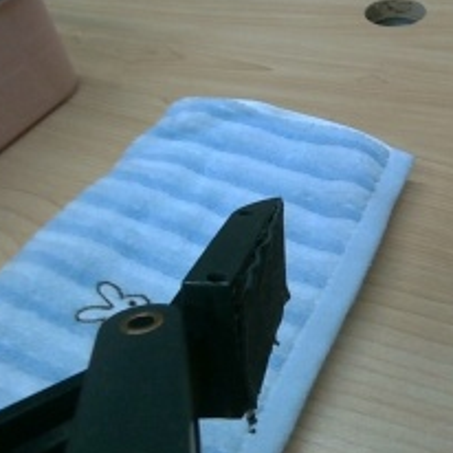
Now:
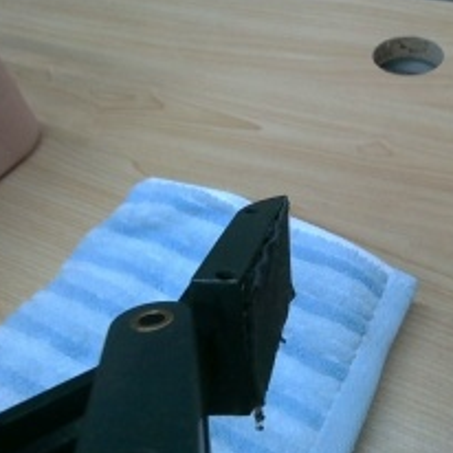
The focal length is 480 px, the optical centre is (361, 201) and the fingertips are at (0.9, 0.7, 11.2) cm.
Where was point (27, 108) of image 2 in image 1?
[67, 56]
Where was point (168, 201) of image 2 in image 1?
[203, 109]
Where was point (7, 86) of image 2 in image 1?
[53, 34]
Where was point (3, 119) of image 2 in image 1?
[51, 61]
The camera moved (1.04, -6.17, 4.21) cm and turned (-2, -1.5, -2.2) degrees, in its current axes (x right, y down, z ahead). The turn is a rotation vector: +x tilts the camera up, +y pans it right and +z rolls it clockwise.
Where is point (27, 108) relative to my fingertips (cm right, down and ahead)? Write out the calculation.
In image 1: (67, 56)
Lens distortion: small
With the camera's turn undone = (67, 56) rotated by (2, 1.5, 2.2) degrees = (87, 29)
Disparity in y = 29 - 108 = -79 px
Pixels from centre = 29 - 201 = -172 px
Depth = (focal length · move down - pixels from centre · move ahead) / disparity = (480 · (-6.17) - (-172) · 4.21) / (-79) = (-2961.6 - (-724.12)) / (-79) = -2237.48 / (-79) = 28.3 cm
Right of the camera ≈ -19.9 cm
Down from the camera ≈ -5.6 cm
From the fingertips = (right, down, depth) - fingertips = (-19.9, -5.6, 28.3) - (0.9, 0.7, 11.2) = (-20.8, -6.3, 17.1) cm
If I closed now, would that point be between the fingertips? no
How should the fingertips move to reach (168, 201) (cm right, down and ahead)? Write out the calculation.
In image 1: (203, 109)
Lens distortion: small
With the camera's turn undone = (203, 109) rotated by (2, 1.5, 2.2) degrees = (220, 87)
Disparity in y = 87 - 201 = -114 px
Pixels from centre = 87 - 201 = -114 px
Depth = (focal length · move down - pixels from centre · move ahead) / disparity = (480 · (-6.17) - (-114) · 4.21) / (-114) = (-2961.6 - (-479.94)) / (-114) = -2481.66 / (-114) = 21.8 cm
Right of the camera = (x - centre x) · depth / focal length = (168 - 361) · 21.8 / 480 = -8.8 cm
Down from the camera = (y - centre y) · depth / focal length = (201 - 201) · 21.8 / 480 = 0.0 cm
From the fingertips = (right, down, depth) - fingertips = (-8.8, 0.0, 21.8) - (0.9, 0.7, 11.2) = (-9.7, -0.7, 10.6) cm
If I closed now, would that point be between the fingertips? no
